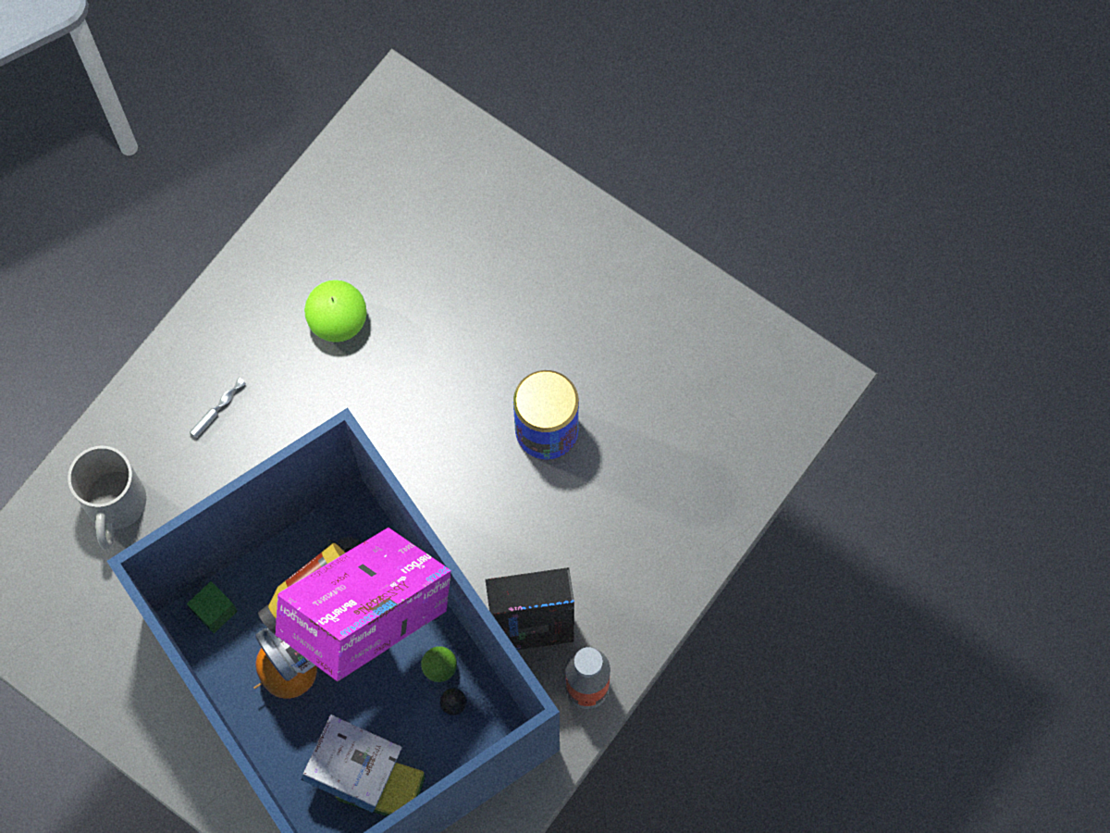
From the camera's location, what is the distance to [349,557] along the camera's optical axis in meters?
2.33

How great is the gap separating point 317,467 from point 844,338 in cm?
130.4

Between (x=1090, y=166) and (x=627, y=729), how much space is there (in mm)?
1195

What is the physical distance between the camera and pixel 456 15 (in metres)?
3.73

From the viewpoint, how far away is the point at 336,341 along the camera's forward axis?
2.62 meters

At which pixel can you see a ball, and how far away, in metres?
(438, 664), 2.485 metres

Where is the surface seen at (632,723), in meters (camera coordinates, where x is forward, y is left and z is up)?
(3.344, -0.115, -0.458)

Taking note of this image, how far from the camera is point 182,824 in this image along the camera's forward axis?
3.30m

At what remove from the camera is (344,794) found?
2420 mm

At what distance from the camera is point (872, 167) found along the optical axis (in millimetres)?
3634

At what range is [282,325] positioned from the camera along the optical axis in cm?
266.1

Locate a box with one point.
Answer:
(351, 764)

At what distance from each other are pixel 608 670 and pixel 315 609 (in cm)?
35.1

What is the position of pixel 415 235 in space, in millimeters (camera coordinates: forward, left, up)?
(2697, 168, 218)

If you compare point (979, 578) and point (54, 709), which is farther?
point (979, 578)

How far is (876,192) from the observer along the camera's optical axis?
362.1 cm

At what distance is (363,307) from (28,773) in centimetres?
111.5

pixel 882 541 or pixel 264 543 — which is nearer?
pixel 264 543

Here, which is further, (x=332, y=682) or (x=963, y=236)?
(x=963, y=236)
